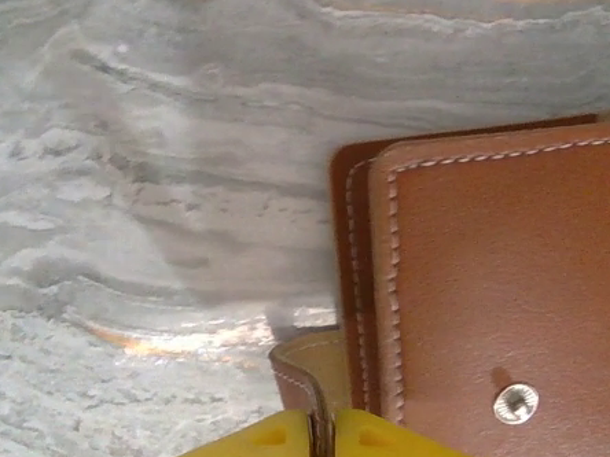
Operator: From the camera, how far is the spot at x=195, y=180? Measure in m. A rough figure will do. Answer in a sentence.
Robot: Relative to the camera, the spot at x=195, y=180 sits at a depth of 0.11 m.
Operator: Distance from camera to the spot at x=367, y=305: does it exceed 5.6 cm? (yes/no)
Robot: Yes
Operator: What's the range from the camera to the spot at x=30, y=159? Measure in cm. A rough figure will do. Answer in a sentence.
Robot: The spot at x=30, y=159 sits 10 cm from the camera.
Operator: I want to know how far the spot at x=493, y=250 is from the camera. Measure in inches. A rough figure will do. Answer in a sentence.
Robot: The distance from the camera to the spot at x=493, y=250 is 4 in.
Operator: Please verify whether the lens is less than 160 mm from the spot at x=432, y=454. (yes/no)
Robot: Yes
